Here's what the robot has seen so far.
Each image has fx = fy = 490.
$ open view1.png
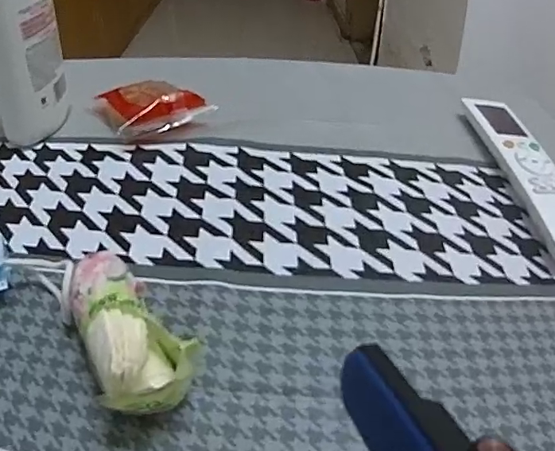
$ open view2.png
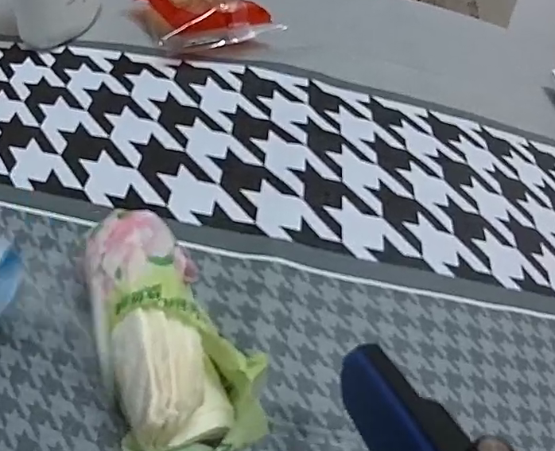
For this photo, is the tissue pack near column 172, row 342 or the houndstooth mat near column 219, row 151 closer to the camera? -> the tissue pack
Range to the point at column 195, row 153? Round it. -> about 0.21 metres
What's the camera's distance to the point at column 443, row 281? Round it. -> about 0.19 metres
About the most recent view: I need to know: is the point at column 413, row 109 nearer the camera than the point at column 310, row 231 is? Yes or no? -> no
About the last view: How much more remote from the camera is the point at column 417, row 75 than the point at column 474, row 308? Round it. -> about 0.11 metres
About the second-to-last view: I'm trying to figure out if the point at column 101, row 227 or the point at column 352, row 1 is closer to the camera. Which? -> the point at column 101, row 227
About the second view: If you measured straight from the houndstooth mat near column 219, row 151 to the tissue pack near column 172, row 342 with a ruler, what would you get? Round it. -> about 0.12 metres
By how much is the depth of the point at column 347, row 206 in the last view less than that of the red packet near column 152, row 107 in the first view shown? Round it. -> 0.12 metres
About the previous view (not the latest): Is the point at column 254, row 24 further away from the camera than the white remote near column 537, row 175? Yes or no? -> yes
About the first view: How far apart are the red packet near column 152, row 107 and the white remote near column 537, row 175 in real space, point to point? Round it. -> about 0.28 metres
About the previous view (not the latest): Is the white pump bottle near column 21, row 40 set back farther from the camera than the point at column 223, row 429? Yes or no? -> yes
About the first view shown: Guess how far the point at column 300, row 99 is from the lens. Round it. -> about 0.40 metres
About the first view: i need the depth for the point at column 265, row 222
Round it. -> about 0.28 metres
